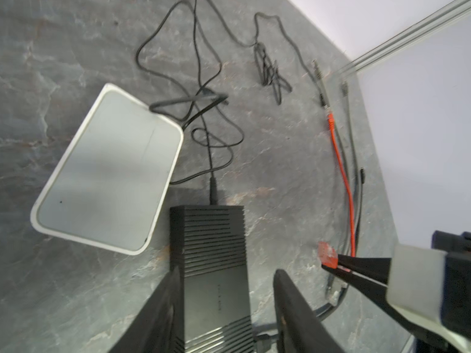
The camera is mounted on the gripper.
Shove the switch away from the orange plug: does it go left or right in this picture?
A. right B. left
B. left
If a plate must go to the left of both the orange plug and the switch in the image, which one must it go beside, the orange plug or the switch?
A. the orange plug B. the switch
B. the switch
